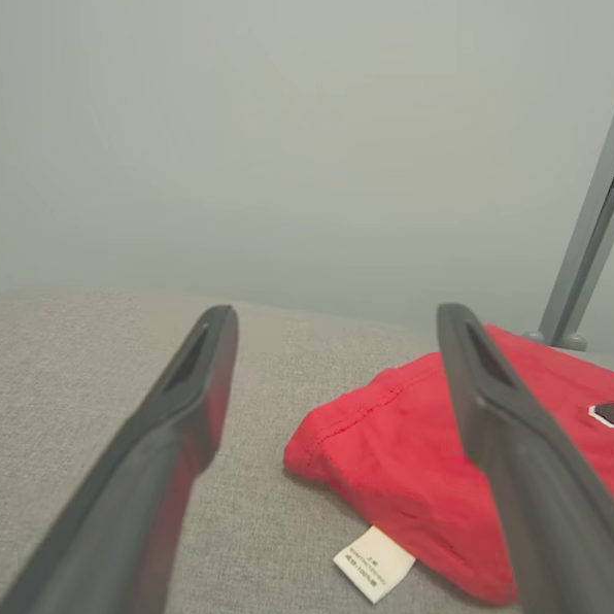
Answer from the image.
the white label width, estimated (mm): 27
